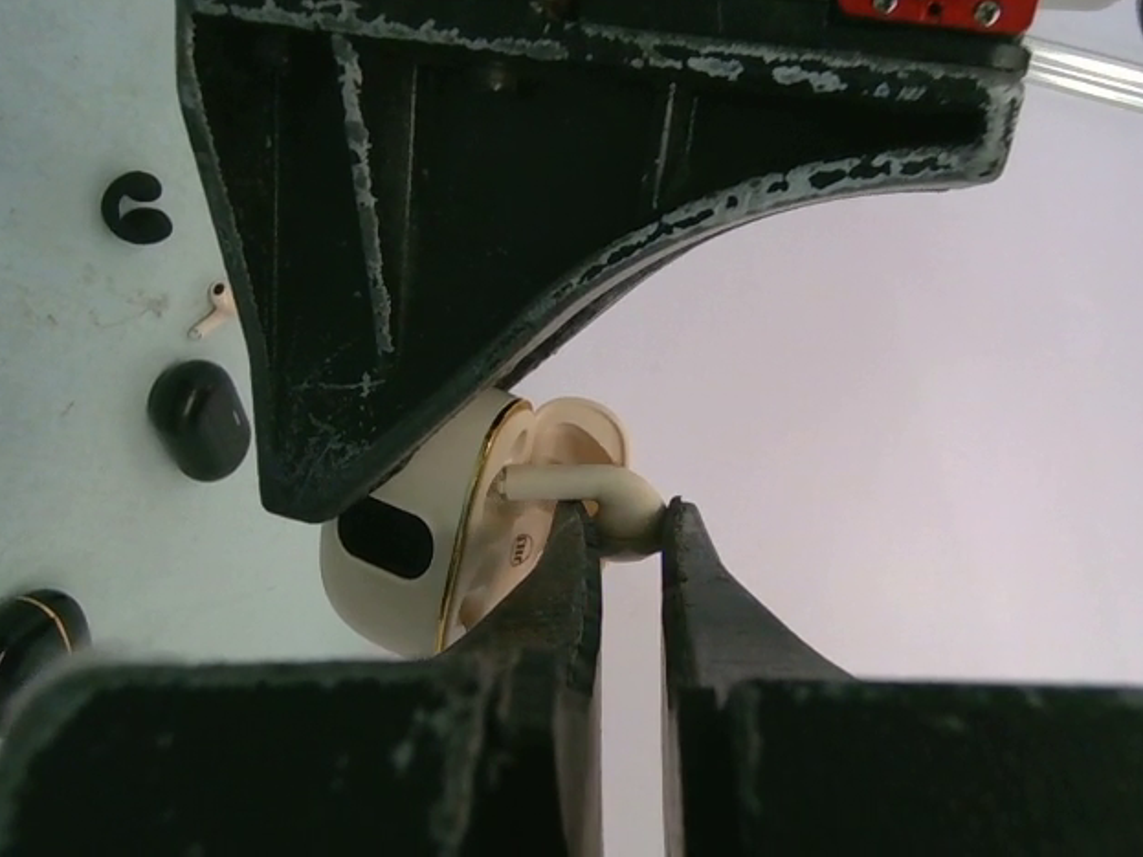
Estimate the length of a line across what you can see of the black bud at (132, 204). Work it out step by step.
Physical size ≈ 2.5 cm
Endpoints: (124, 175), (144, 244)
Apparent size = √((144 - 124)² + (244 - 175)²) = 72 px
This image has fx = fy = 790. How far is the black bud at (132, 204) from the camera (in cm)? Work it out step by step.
Depth = focal length × physical size / apparent size = 790 × 2.5 / 72 = 27.4 cm
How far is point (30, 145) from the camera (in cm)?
25.0
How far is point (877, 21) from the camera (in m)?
0.08
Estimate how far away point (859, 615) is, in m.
0.74
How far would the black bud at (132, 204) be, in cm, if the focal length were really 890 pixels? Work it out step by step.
Depth = focal length × physical size / apparent size = 890 × 2.5 / 72 = 30.9 cm
